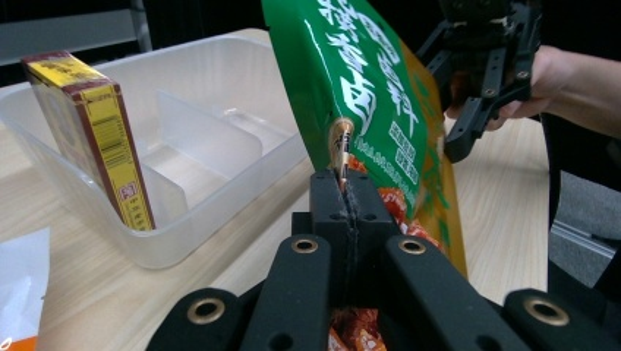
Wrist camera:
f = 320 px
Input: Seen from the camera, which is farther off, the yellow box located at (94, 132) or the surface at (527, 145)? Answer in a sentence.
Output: Checking the yellow box located at (94, 132) against the surface at (527, 145), the farther from the camera turns out to be the surface at (527, 145).
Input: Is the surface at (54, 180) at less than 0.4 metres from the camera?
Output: yes
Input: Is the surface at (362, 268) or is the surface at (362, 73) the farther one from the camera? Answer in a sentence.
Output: When the surface at (362, 268) and the surface at (362, 73) are compared by camera distance, the farther is the surface at (362, 73).
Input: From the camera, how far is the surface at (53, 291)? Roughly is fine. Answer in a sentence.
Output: The surface at (53, 291) appears at a camera distance of 0.20 metres.
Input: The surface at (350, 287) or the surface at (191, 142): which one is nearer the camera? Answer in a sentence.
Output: Of the surface at (350, 287) and the surface at (191, 142), the lower depth value goes to the surface at (350, 287).
